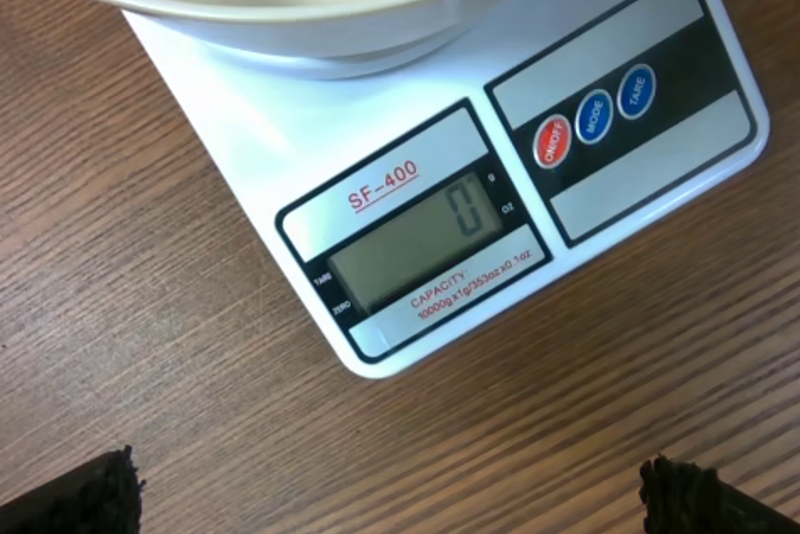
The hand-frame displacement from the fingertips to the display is 0.5 in right, 0.7 in up and 3.4 in forward.
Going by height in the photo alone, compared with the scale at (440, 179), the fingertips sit lower.
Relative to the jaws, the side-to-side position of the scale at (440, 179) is 0.4 in right.
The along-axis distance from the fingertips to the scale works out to 3.5 in.
